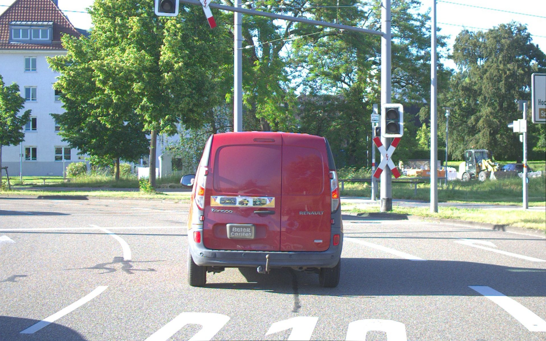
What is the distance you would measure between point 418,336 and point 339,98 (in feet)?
157

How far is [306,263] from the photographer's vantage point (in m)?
10.2

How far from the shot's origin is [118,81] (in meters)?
39.3

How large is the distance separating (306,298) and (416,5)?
48874 mm

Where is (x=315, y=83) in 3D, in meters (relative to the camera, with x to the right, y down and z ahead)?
(2.59, -4.82, 56.62)

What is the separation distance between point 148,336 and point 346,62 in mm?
50077

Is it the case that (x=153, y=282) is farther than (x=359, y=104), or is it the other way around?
(x=359, y=104)

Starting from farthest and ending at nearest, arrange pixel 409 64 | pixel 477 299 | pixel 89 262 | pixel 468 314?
pixel 409 64 → pixel 89 262 → pixel 477 299 → pixel 468 314

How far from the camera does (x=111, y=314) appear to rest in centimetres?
911

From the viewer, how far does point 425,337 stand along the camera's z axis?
27.3 feet

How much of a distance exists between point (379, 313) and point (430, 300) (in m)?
1.04

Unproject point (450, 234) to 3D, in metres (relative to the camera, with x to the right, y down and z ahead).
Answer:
(3.78, 1.41, 20.58)

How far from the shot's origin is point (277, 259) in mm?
10178

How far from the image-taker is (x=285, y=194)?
33.8 ft

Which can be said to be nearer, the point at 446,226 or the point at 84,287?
the point at 84,287

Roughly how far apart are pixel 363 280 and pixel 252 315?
9.95ft

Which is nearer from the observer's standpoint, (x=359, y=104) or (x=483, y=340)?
(x=483, y=340)

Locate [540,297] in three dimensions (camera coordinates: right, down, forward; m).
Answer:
(2.98, 1.44, 10.79)

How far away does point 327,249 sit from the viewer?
10.3 meters

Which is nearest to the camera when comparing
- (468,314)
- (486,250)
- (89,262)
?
(468,314)

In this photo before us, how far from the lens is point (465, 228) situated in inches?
887

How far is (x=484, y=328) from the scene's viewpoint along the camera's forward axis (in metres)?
8.80

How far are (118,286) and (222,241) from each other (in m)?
1.72
